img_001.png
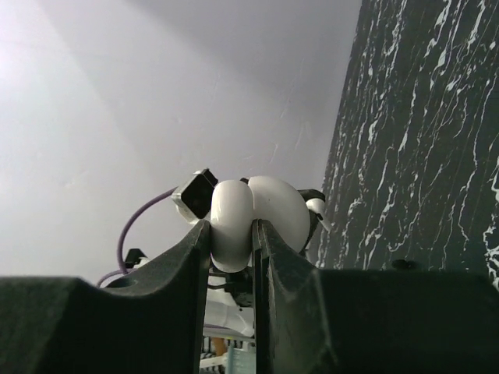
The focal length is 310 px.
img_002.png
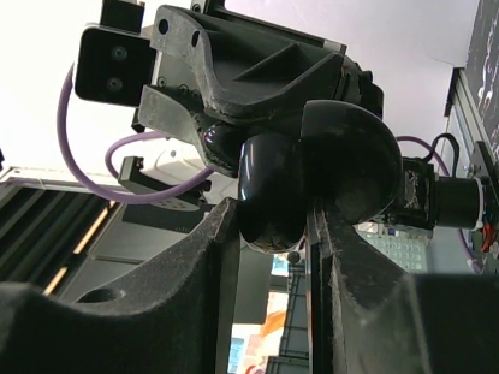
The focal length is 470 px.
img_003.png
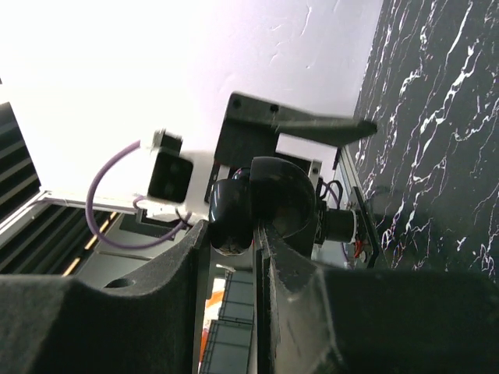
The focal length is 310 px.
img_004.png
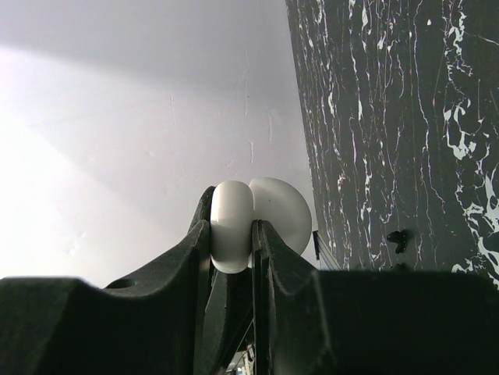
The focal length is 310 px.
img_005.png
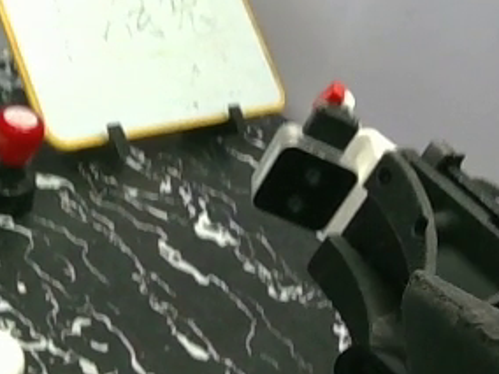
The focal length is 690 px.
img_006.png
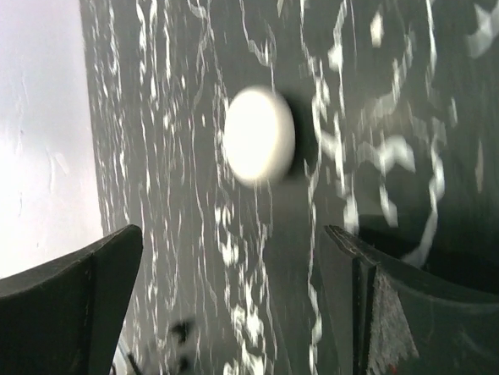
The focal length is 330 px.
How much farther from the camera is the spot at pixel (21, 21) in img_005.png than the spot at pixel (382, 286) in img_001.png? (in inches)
20.7 inches
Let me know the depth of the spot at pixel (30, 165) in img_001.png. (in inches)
34.0 inches
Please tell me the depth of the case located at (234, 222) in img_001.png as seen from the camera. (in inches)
5.3 inches
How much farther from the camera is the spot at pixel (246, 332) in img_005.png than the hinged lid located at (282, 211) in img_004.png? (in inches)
13.2 inches
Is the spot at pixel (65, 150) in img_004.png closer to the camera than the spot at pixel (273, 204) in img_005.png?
No
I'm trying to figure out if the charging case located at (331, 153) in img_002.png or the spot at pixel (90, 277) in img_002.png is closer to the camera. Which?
The charging case located at (331, 153) in img_002.png
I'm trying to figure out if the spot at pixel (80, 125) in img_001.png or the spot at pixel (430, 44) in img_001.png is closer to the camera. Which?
The spot at pixel (430, 44) in img_001.png
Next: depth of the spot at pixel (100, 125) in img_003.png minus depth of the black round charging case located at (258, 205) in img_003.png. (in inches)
28.7 inches
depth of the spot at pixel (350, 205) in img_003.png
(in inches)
25.2 inches
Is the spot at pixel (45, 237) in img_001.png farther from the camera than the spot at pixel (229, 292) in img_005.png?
Yes
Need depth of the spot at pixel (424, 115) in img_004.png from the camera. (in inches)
10.5 inches
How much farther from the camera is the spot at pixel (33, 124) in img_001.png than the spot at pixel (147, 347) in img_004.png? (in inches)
30.7 inches
